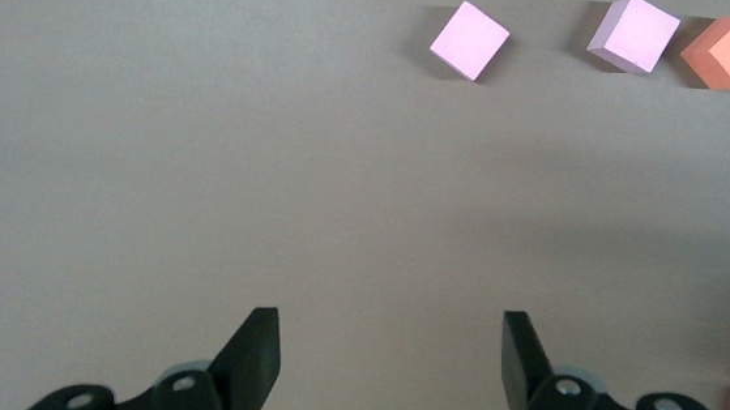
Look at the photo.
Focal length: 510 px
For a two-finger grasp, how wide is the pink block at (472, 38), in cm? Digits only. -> 5.8
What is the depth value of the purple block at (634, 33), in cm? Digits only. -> 54.2
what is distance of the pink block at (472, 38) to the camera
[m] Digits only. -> 0.540
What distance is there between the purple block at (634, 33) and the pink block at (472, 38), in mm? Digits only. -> 175
